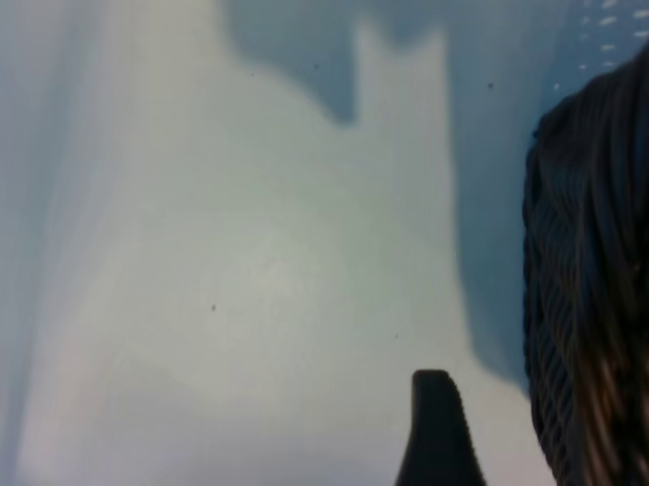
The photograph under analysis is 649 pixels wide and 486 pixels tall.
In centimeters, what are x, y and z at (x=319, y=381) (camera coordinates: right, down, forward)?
(-0.4, 5.9, 20.5)

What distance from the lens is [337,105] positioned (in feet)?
0.544

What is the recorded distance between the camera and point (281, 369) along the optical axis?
20.2 centimetres

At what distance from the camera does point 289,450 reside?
0.710 feet

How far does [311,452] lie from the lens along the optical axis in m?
0.217

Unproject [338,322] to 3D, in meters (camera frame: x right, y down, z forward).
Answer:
(0.003, 0.034, 0.195)

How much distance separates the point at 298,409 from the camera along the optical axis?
210 millimetres

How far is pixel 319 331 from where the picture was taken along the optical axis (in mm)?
196

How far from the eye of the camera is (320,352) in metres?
0.200

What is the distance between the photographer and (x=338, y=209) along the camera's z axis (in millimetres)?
179

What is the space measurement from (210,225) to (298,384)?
0.073 metres

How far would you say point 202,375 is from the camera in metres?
0.201

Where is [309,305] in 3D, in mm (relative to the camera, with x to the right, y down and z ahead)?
(-7, 28, 191)
